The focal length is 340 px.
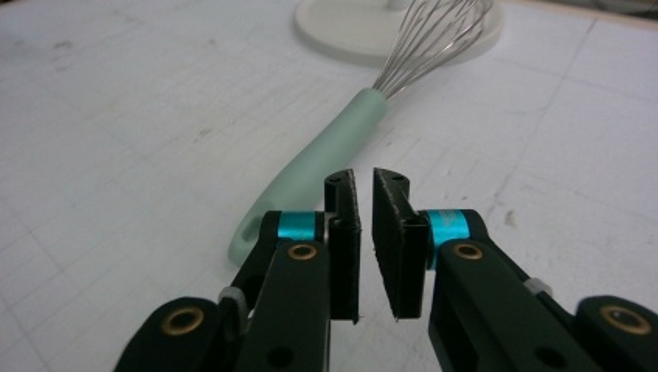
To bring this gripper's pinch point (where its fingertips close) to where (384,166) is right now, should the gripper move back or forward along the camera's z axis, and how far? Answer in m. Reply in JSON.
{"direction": "forward", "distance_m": 0.094}

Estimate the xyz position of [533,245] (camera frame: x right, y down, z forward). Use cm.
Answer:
(10.1, 3.0, 16.6)

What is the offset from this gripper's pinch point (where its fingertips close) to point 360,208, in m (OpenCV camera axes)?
(0.009, 0.006, 0.074)

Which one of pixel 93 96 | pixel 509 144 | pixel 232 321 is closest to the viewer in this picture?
pixel 232 321

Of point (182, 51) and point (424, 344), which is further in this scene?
point (182, 51)

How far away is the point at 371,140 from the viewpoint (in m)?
0.223

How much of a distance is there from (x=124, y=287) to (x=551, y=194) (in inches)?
8.98

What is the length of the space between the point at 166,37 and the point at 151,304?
0.292 meters

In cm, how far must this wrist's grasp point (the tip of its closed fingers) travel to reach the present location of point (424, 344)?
7.2

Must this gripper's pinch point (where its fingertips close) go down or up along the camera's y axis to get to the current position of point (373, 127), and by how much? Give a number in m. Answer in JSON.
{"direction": "up", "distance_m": 0.043}

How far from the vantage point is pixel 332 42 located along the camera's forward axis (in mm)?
295

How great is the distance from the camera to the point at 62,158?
0.225 metres

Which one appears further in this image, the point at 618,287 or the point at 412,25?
the point at 412,25

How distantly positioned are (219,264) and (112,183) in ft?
0.321

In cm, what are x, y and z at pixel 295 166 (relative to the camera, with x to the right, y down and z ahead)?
(-1.7, -1.0, 17.8)

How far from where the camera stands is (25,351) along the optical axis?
145mm

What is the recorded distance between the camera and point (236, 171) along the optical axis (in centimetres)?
20.9

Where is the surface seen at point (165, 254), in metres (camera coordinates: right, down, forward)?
(-0.084, 0.036, 0.172)

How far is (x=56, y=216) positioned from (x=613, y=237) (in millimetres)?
300

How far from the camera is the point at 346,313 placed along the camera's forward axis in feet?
0.264

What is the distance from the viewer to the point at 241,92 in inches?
10.60

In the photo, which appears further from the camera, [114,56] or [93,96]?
[114,56]

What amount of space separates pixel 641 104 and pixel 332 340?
10.44 inches

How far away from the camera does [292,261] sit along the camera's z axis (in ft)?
0.215

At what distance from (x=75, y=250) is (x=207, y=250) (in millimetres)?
72

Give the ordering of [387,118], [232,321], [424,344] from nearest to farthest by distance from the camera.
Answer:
[232,321] → [424,344] → [387,118]

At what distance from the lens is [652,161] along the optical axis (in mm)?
199
